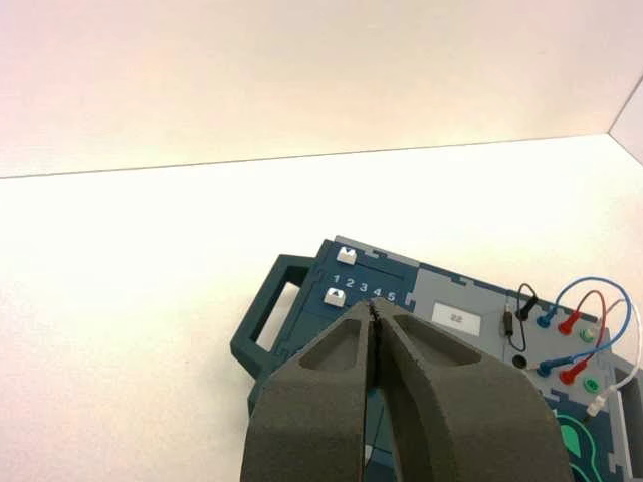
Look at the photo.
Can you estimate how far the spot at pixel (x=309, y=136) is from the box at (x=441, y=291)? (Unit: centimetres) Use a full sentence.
The straight-line distance between the box at (x=441, y=291) and the spot at pixel (x=309, y=136) is 37.2 cm.
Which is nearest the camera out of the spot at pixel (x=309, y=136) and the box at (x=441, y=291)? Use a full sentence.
Between the spot at pixel (x=309, y=136) and the box at (x=441, y=291), the one that comes first in depth is the box at (x=441, y=291).
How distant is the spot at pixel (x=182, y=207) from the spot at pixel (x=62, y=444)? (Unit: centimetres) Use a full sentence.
The spot at pixel (x=62, y=444) and the spot at pixel (x=182, y=207) are 32.5 cm apart.
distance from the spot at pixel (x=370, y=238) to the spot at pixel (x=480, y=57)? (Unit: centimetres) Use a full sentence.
From the spot at pixel (x=370, y=238) to the spot at pixel (x=480, y=57) it is 35.5 cm.
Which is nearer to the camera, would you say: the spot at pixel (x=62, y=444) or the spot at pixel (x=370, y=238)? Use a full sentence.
Out of the spot at pixel (x=62, y=444) and the spot at pixel (x=370, y=238), closest to the camera is the spot at pixel (x=62, y=444).
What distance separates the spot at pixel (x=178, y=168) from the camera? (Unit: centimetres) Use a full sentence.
The estimated depth of the spot at pixel (x=178, y=168) from the camera is 68.5 cm.
